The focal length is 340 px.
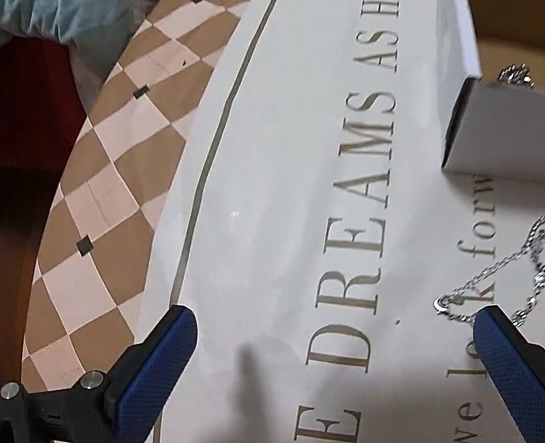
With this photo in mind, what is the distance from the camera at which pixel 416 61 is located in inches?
7.11

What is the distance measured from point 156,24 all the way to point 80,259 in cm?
22.2

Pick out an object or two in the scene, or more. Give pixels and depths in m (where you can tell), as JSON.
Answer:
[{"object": "tablecloth", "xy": [276, 166], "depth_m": 0.180}, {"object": "silver chain", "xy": [513, 276]}]

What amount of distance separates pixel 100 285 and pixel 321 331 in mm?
135

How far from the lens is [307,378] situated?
0.459 feet

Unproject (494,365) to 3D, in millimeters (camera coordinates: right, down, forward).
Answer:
(68, 47, 83)

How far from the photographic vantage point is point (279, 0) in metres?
0.235

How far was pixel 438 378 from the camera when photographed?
12.4cm

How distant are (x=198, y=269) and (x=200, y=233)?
0.062 ft

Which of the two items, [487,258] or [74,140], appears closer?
[487,258]

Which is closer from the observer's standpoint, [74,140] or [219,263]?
[219,263]

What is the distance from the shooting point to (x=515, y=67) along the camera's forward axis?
0.498ft

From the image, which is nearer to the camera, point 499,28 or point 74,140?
point 499,28

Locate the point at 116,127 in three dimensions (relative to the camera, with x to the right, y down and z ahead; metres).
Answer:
(-0.120, -0.068, 0.230)

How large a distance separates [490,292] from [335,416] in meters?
0.090

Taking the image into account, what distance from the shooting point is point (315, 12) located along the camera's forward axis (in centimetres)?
21.9

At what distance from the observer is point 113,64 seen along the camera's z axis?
0.317 metres

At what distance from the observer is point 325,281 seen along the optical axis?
0.152 meters
